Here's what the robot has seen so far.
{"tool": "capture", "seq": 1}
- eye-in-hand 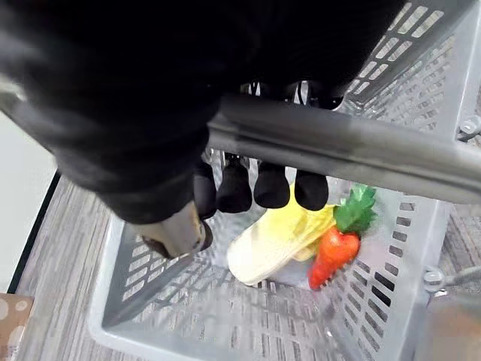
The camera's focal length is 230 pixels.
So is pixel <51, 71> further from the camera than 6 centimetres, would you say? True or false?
False.

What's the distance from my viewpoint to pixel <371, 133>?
Approximately 8.4 centimetres.

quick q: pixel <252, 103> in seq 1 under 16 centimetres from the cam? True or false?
True.

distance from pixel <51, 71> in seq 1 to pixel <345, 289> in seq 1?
I get 34.5 centimetres.

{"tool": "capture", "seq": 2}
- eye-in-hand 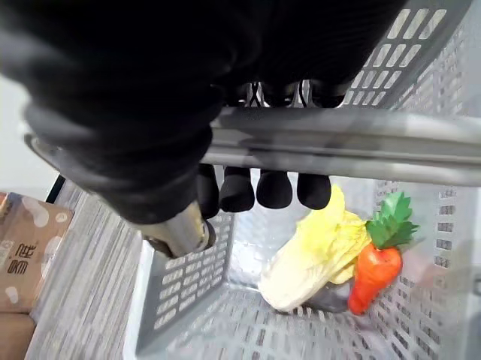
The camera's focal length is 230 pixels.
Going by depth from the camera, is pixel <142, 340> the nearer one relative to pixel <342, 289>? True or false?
True.

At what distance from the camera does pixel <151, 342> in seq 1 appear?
Roughly 22.4 centimetres.

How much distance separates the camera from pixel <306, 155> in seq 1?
Its depth is about 9.3 centimetres.

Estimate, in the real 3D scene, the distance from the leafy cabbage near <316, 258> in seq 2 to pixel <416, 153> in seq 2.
It's about 24.5 centimetres.

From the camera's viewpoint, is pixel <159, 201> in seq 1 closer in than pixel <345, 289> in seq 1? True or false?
True.

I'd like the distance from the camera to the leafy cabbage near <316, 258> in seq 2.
It's 30.4 centimetres away.

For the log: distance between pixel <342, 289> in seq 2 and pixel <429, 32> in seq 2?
The distance is about 30.3 centimetres.

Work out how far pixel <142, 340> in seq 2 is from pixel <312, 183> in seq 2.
It comes to 22.2 centimetres.

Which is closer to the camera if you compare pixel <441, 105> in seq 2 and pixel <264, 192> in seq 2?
That would be pixel <264, 192> in seq 2.

